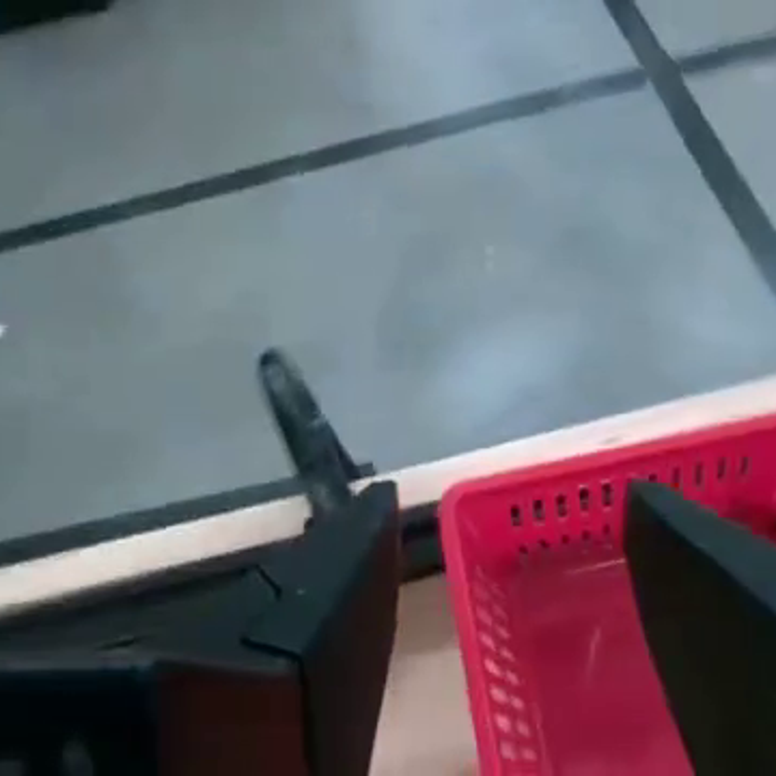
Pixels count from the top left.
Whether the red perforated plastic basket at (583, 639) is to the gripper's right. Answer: Yes
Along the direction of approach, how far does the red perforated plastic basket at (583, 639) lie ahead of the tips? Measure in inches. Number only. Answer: 3.5
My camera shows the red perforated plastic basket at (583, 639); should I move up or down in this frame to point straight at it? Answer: down
